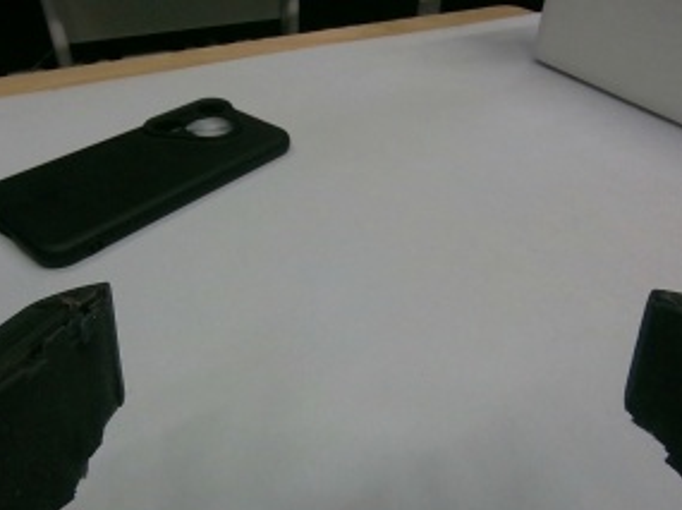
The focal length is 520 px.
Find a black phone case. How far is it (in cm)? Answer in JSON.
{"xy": [77, 202], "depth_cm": 25.6}
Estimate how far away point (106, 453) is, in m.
0.168
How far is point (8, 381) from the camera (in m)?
0.062
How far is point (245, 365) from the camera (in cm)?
19.8
